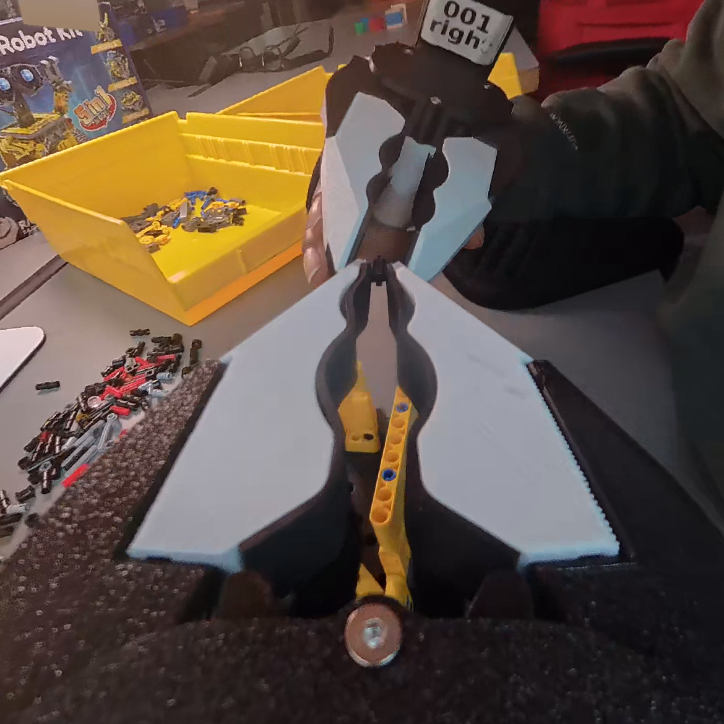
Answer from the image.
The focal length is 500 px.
Q: Estimate how far from the lens pixel (637, 460) is. Give it in mm.
A: About 76 millimetres.
Q: How much farther than pixel (144, 447) is the kit box at (5, 109) from the camera, in mm?
A: About 502 millimetres.
Q: Does the camera see pixel (14, 207) from a shorter distance than pixel (191, 381)?
A: No.
